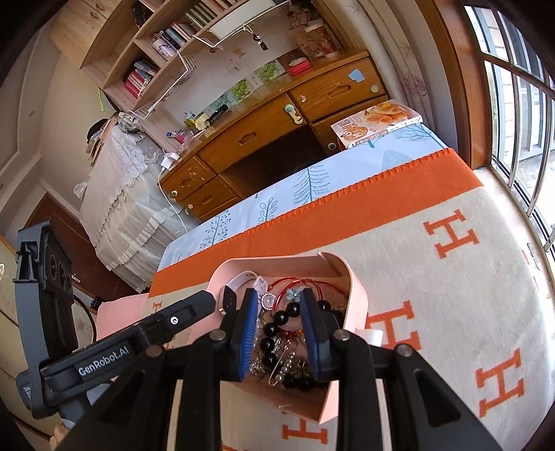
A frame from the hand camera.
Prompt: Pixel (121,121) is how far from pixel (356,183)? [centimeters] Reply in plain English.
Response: The actual distance between pixel (356,183) and pixel (121,121) is close to 135.2 centimeters.

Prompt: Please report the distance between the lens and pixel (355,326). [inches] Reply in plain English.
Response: Pixel (355,326) appears at a camera distance of 5.6 inches.

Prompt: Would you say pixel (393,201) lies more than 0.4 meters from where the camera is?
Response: Nope

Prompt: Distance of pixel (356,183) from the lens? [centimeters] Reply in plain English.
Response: Pixel (356,183) sits 26.2 centimeters from the camera.

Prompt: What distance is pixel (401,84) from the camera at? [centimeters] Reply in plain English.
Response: Pixel (401,84) is at a depth of 52.0 centimeters.

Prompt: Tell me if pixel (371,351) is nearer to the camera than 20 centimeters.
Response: Yep

